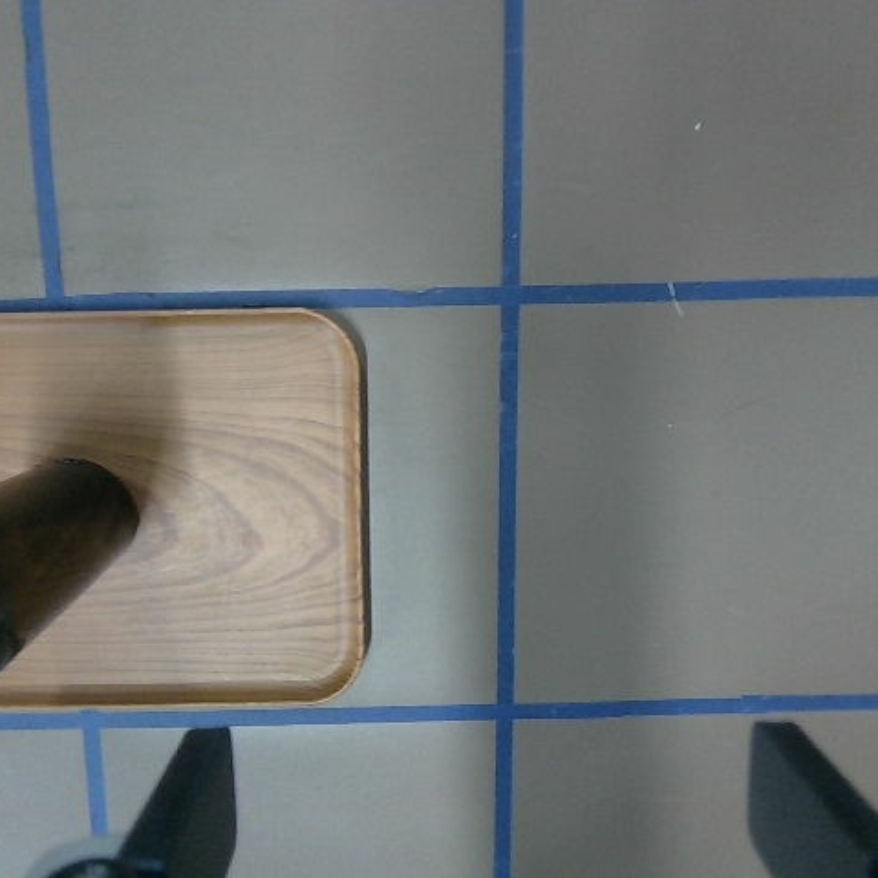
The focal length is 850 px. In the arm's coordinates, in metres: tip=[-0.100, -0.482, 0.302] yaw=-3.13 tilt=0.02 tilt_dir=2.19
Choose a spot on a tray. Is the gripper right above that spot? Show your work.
Tray: pixel (225, 412)
Spot straight below the gripper: (439, 470)
Error right in the image ≈ -0.117 m
Error up in the image ≈ 0.035 m
Image right, in the arm's axes = (cos(yaw), sin(yaw)) = (cos(-3.13), sin(-3.13)) = (-1.000, -0.012)
Image up, in the arm's axes = (-sin(yaw), cos(yaw)) = (0.012, -1.000)
Move = error right * image right + error up * image up = -0.117 * (-1.000, -0.012) + 0.035 * (0.012, -1.000) = (0.117, -0.034) m
Target = tip + move = (-0.100, -0.482) + (0.117, -0.034) = (0.017, -0.516) m
Length of the move = sqrt(0.117^2 + (-0.034)^2) = 0.122 m
Lined up (within 0.02 m)? 0.122 >= 0.02, so no
